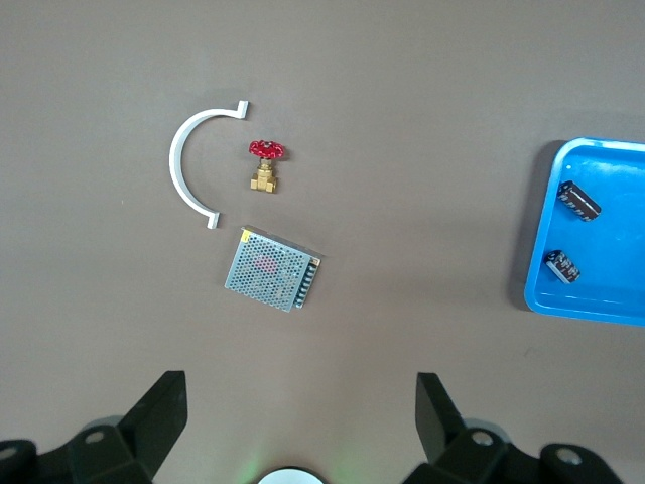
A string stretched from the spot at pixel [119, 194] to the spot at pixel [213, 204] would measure six inches.
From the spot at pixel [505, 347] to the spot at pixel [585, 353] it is five inches.
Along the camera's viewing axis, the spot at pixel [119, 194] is twenty-five inches out.
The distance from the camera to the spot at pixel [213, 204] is twenty-four inches.
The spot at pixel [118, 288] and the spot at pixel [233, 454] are fourteen inches apart.
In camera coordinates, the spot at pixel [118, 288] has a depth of twenty-six inches.
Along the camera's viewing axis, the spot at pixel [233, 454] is twenty-eight inches out.
